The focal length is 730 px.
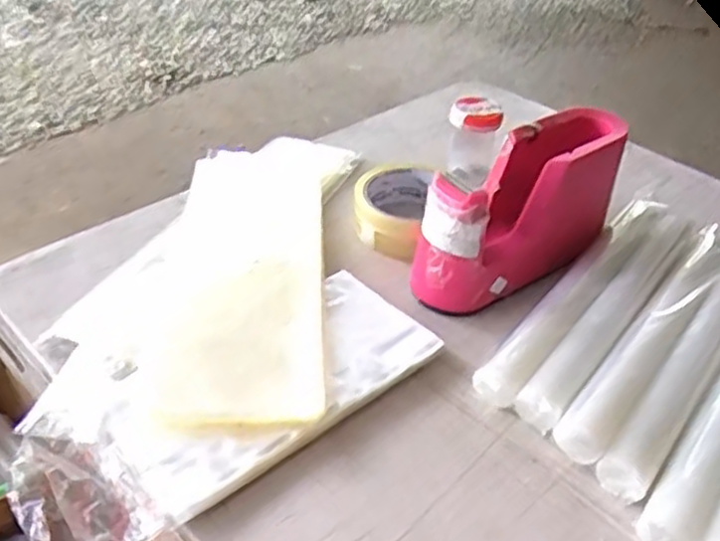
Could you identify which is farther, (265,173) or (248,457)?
(265,173)

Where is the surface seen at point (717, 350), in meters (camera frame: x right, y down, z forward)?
(0.235, 0.053, 0.481)

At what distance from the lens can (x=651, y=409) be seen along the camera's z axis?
43.6cm

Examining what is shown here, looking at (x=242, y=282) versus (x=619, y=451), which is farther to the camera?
(x=242, y=282)

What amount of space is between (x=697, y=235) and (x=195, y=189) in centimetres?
41.2

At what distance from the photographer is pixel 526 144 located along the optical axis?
1.760 ft

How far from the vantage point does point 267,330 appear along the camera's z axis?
1.568ft

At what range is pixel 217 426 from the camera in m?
0.417

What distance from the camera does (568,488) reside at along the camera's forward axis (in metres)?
0.418

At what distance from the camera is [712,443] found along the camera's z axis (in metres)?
0.418

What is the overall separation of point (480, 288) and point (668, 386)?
5.36 inches

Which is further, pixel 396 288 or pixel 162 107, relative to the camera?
pixel 162 107

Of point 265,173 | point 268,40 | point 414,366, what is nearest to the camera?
point 414,366

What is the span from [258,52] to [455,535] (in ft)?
8.142

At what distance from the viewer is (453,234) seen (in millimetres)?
485

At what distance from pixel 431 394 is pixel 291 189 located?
23.5cm

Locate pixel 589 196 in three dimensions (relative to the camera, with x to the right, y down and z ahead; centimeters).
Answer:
(17.2, -5.6, 54.9)

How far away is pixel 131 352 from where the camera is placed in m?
0.468

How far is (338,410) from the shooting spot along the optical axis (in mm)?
431

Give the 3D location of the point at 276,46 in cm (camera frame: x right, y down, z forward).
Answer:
(-30.7, -83.0, 270.8)

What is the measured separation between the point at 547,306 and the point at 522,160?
0.110 meters

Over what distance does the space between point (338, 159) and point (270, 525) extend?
37.1 cm

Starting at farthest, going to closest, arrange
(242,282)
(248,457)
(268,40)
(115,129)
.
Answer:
(268,40) > (115,129) > (242,282) > (248,457)
